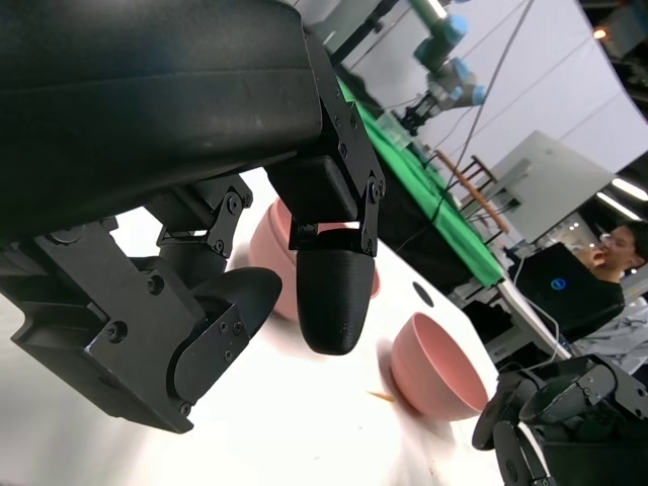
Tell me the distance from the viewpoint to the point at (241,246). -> 14.8 in
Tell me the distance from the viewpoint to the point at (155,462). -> 7.3 in
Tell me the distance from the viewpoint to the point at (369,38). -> 74.3 in
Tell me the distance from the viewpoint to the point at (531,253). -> 65.7 in
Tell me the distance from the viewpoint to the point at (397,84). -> 78.1 in
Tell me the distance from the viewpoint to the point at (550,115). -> 89.4 in
